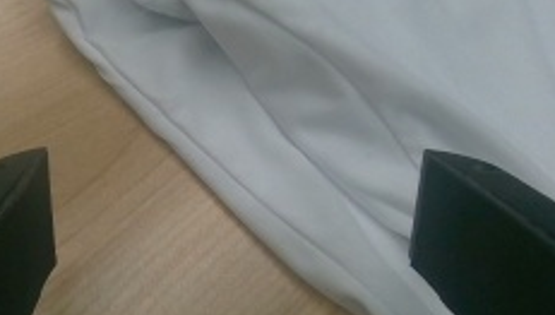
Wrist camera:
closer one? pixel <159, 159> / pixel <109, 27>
Pixel <159, 159>.
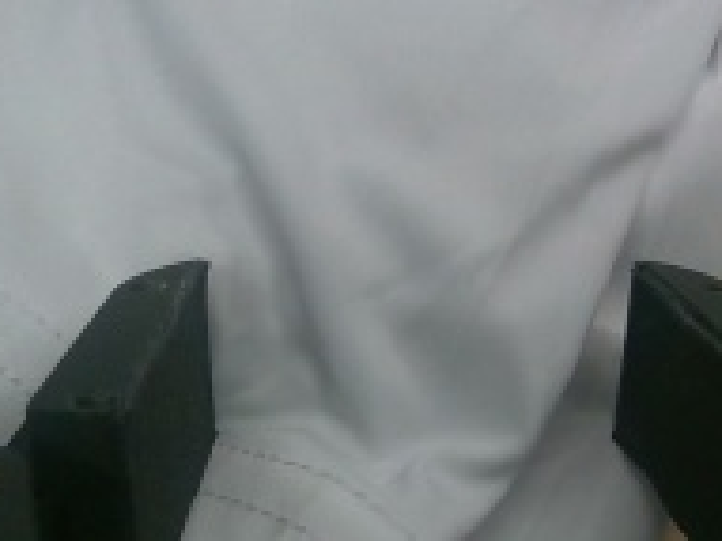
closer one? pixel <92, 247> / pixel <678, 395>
Pixel <678, 395>.
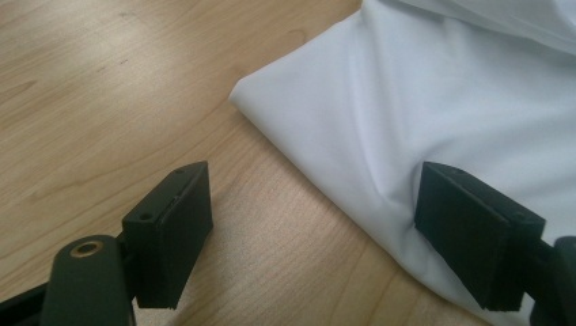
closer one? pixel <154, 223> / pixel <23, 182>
Pixel <154, 223>.
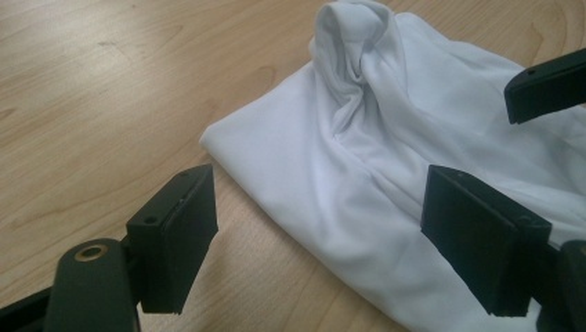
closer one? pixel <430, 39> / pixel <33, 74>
Pixel <33, 74>.
